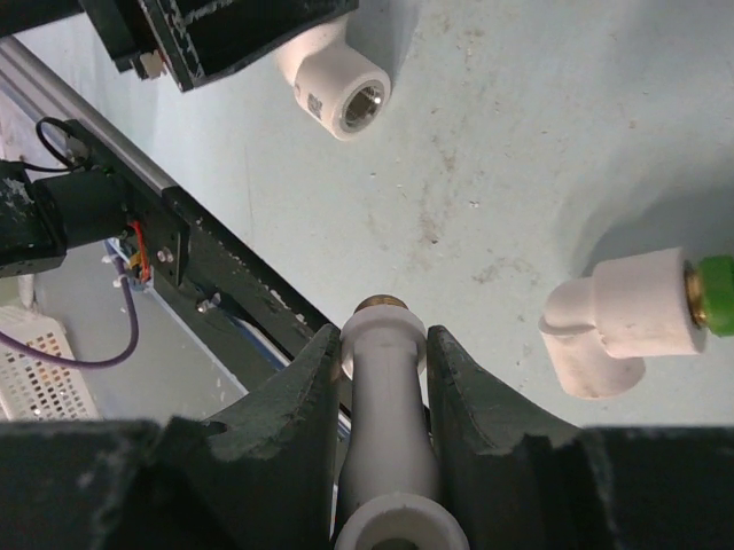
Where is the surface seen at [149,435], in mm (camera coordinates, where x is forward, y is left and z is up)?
(39, 17, -13)

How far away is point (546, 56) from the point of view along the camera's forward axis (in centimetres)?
19.0

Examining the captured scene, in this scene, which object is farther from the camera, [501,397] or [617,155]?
[617,155]

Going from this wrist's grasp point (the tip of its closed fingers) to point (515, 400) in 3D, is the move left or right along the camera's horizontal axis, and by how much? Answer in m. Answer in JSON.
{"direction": "right", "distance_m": 0.021}

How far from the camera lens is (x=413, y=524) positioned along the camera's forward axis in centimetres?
7.8

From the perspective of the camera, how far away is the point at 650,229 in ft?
0.61

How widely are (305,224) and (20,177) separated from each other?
245 mm

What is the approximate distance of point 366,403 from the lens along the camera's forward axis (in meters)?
0.11

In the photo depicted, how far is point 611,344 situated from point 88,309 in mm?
662

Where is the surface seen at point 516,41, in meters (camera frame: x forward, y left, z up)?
(0.195, -0.060, 0.094)

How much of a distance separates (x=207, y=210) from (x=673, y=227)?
33.0 cm

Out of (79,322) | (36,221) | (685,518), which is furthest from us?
(79,322)

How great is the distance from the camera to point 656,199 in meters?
0.18

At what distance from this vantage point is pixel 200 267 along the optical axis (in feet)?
1.39

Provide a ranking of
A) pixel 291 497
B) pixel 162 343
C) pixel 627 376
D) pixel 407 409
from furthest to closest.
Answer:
pixel 162 343, pixel 627 376, pixel 407 409, pixel 291 497

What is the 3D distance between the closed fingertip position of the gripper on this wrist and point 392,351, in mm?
18

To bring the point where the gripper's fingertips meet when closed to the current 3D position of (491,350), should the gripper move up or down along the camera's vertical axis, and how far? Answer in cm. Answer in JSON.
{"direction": "down", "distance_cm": 2.1}

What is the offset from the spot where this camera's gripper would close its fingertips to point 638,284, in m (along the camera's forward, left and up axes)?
(0.014, -0.087, 0.015)

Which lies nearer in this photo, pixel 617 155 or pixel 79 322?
pixel 617 155

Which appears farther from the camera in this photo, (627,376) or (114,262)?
(114,262)

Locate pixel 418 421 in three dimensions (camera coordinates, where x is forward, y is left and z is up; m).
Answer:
(0.108, -0.011, -0.032)

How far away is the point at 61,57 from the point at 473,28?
43.4 centimetres

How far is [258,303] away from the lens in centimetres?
38.0

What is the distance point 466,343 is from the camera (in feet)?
0.87

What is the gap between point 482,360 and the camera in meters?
0.26

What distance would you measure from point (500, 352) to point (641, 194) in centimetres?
10.4

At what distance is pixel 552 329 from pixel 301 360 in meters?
0.12
